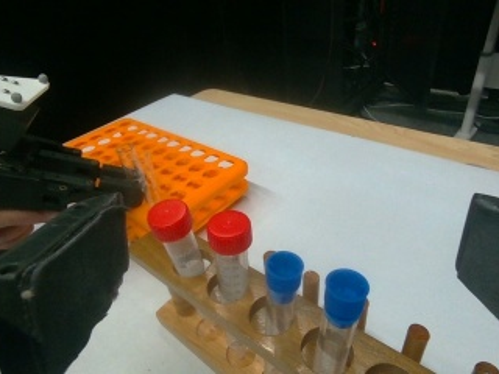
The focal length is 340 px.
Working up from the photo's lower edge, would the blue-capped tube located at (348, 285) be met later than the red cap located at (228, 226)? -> no
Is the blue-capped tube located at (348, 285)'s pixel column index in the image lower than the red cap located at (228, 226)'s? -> no
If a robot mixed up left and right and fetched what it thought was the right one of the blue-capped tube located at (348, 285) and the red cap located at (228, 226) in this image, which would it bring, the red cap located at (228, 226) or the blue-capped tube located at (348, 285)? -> the red cap
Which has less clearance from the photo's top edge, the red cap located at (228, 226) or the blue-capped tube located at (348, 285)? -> the red cap
